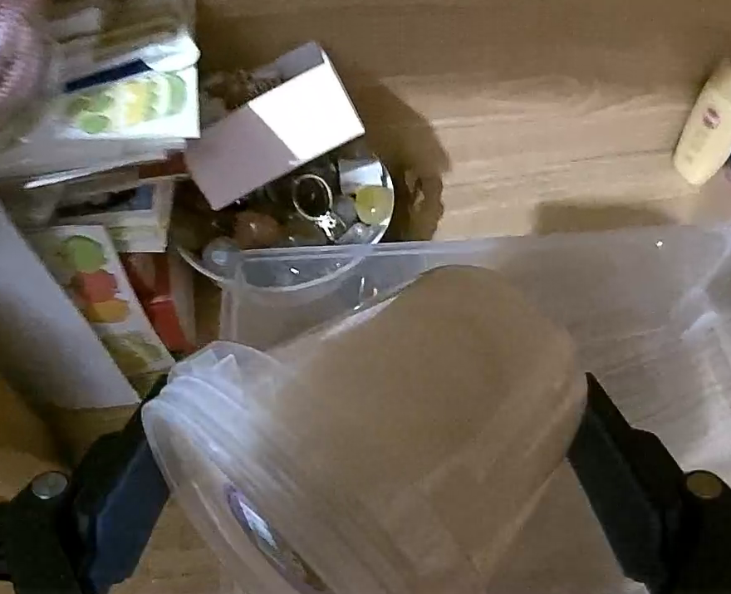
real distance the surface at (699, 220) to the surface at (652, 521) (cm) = 33.3
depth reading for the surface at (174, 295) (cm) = 20.7
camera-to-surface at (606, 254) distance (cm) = 21.0
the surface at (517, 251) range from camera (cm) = 19.7
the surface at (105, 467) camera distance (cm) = 7.9
